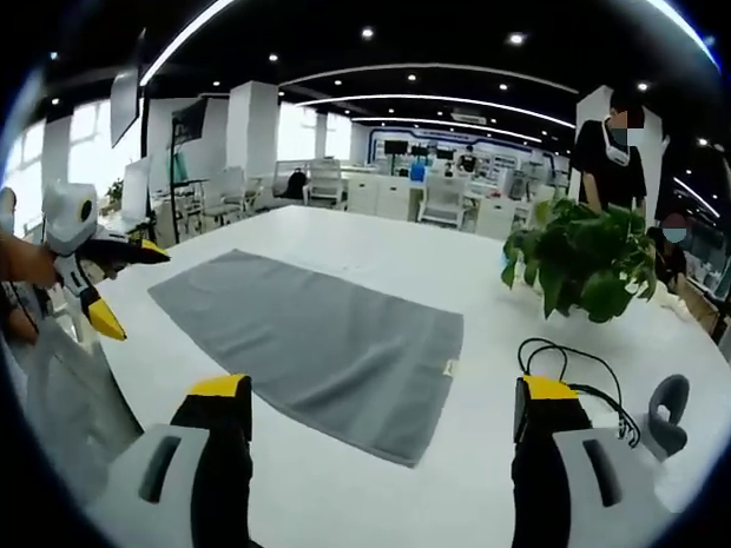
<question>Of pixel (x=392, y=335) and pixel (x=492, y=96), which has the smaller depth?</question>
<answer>Pixel (x=392, y=335)</answer>
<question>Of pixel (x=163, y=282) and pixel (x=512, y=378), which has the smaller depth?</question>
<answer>Pixel (x=512, y=378)</answer>
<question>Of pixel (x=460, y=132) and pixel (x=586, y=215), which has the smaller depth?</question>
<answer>Pixel (x=586, y=215)</answer>
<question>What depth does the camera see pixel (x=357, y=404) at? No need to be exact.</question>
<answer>30 centimetres</answer>
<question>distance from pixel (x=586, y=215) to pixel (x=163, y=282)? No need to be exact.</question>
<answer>104 centimetres</answer>
